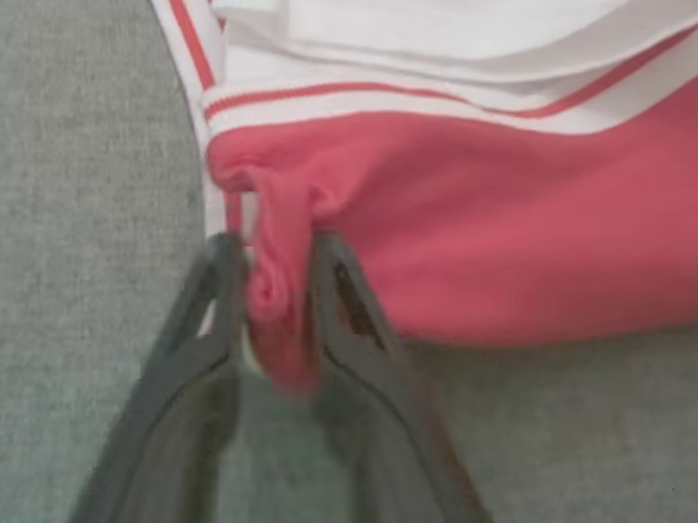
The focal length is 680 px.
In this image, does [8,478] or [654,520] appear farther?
[654,520]

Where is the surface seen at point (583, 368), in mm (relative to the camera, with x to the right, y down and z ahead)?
(48, 22, 147)

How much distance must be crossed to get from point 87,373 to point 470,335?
6.8 cm

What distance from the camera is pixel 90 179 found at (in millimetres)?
135

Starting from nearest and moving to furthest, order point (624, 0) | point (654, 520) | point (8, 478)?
point (8, 478), point (654, 520), point (624, 0)

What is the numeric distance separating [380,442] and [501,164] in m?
0.079

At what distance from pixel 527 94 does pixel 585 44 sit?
1.9 cm

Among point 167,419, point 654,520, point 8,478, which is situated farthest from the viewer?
point 654,520

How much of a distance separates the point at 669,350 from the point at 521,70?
7.1cm

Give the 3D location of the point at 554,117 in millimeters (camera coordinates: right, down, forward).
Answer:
(47, -34, 159)

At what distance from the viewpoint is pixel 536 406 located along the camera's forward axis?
14.0 cm

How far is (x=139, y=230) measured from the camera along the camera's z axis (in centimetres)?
13.2

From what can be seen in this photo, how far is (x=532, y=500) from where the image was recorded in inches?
5.17

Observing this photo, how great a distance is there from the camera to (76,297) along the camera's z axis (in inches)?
4.82

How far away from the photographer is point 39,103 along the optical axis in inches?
5.56

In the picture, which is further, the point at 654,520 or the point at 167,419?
the point at 654,520

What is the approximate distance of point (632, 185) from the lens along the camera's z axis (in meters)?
0.150

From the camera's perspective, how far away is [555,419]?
5.52 inches

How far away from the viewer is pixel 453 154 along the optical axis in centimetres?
12.9

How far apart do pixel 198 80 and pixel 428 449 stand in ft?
0.365

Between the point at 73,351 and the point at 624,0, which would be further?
the point at 624,0

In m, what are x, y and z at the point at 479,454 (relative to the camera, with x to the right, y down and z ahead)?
(0.024, 0.036, 0.132)
